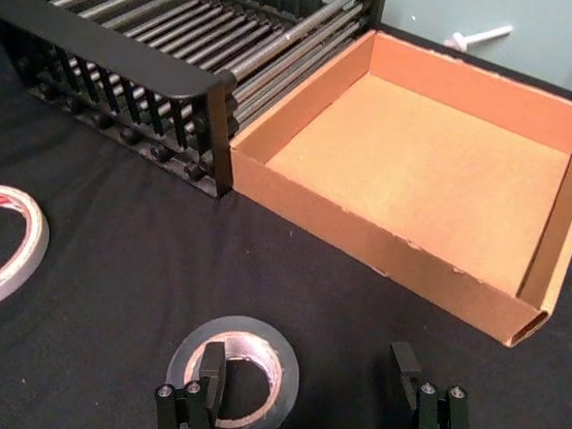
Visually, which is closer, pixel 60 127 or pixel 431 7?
pixel 60 127

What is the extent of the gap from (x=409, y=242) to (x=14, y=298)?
8.67 inches

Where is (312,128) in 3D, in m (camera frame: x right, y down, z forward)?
(0.021, -0.070, 0.333)

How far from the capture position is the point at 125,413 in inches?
7.43

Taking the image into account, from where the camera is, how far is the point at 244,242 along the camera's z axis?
0.26 m

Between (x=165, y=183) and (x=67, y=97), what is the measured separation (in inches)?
4.88

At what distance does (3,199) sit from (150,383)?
0.17 m

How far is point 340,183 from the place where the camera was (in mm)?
293

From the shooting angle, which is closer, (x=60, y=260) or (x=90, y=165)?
(x=60, y=260)

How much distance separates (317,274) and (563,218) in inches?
6.16

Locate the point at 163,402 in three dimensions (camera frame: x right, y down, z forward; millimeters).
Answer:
(-45, 70, 147)

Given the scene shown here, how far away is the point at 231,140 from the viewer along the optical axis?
259mm

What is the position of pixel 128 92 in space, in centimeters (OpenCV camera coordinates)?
(-10.6, -8.2, 27.8)

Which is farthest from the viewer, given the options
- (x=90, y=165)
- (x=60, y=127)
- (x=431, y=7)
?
(x=431, y=7)

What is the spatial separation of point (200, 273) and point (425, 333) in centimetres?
13.3

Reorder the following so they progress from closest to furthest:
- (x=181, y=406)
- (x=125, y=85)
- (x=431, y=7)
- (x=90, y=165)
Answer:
(x=181, y=406), (x=125, y=85), (x=90, y=165), (x=431, y=7)

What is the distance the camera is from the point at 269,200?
0.879 feet

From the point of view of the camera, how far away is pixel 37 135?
1.046 ft

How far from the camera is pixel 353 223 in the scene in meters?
0.23

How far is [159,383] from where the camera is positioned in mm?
198

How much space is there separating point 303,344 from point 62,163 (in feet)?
0.72

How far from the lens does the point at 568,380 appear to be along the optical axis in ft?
0.67
